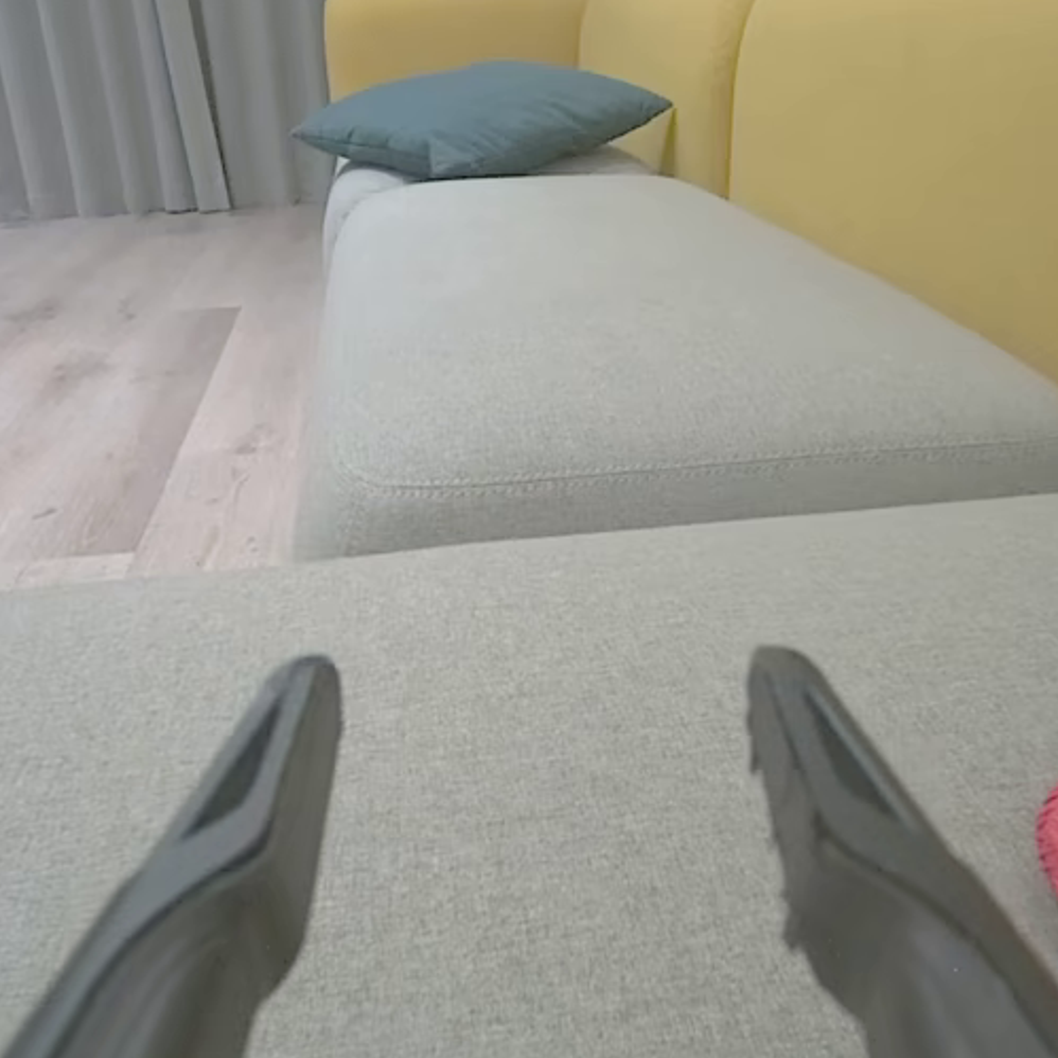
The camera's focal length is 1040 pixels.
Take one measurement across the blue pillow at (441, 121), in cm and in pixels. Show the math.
Physical span ≈ 65.5 cm
Edges: (295, 131), (669, 107)
Apparent span = sqrt((669 - 295)^2 + (131 - 107)^2) = 375 px
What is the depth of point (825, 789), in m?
0.084
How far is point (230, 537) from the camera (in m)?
1.326
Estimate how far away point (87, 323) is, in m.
2.263
